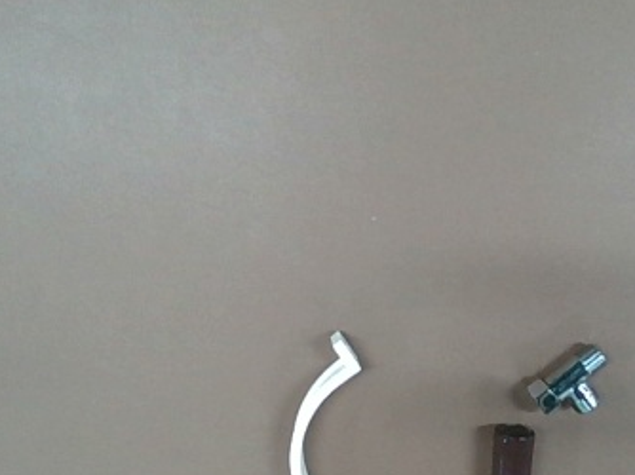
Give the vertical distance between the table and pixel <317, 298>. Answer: Approximately 0.0 centimeters
